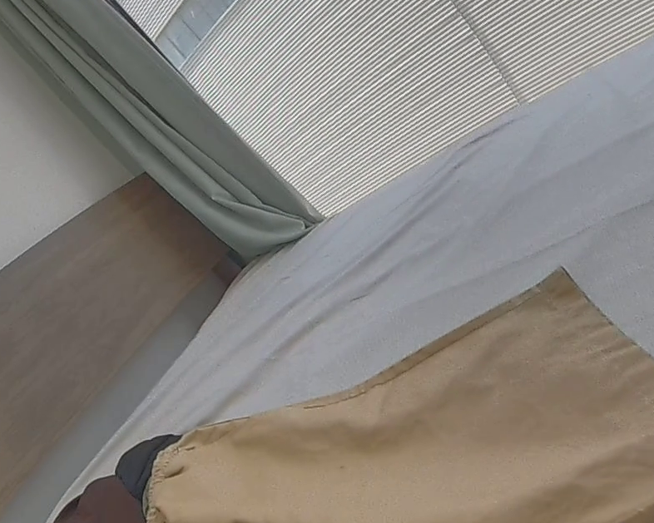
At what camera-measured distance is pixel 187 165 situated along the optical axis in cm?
123.6

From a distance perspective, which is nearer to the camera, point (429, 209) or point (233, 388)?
point (233, 388)

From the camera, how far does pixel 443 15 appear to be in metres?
1.02

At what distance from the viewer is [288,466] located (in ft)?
1.15

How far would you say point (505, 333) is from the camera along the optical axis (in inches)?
13.07

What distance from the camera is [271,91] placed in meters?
1.26

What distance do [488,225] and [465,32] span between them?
728mm

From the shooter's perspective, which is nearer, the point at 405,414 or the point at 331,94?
the point at 405,414

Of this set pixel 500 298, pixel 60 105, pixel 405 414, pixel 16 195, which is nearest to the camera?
pixel 405 414

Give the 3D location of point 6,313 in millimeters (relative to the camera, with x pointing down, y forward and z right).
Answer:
(103, 862, -762)

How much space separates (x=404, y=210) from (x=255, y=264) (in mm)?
663

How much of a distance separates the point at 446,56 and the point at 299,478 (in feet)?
3.53

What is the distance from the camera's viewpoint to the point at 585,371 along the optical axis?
24.8 centimetres

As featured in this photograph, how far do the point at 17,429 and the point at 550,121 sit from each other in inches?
48.67

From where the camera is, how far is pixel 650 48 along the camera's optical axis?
0.69m

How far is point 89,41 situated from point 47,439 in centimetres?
110.7

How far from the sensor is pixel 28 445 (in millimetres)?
755

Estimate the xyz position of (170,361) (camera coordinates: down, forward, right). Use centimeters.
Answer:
(27.1, 112.7, -43.7)

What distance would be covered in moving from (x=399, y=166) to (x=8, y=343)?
112.0 cm

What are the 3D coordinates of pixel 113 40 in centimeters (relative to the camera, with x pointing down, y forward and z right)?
(-65.9, 111.3, -60.4)

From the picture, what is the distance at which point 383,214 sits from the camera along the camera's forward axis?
0.92 meters

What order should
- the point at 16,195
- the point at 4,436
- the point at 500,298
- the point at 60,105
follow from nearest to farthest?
the point at 500,298 < the point at 4,436 < the point at 16,195 < the point at 60,105

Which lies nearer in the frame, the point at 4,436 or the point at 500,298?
the point at 500,298
